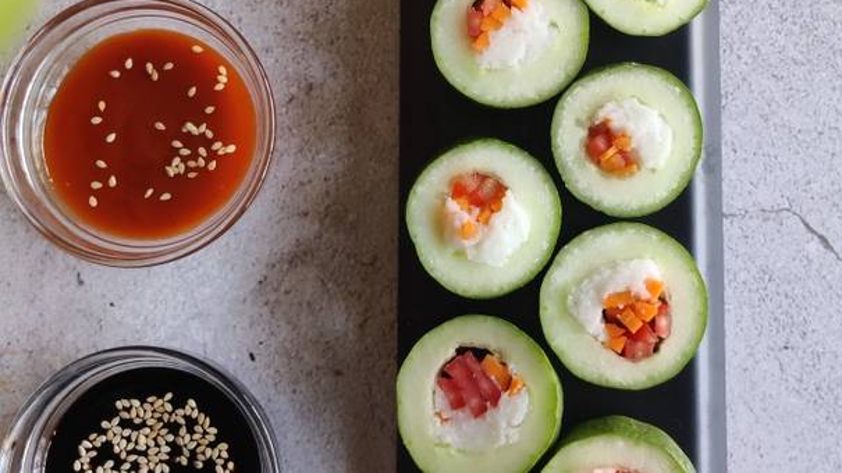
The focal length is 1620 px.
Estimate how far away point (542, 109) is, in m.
0.42
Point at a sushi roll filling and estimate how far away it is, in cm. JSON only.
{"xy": [478, 401], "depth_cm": 40.5}
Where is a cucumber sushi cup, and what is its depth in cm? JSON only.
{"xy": [624, 306], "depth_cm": 40.4}
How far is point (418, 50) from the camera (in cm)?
42.7
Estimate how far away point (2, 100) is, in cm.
42.7
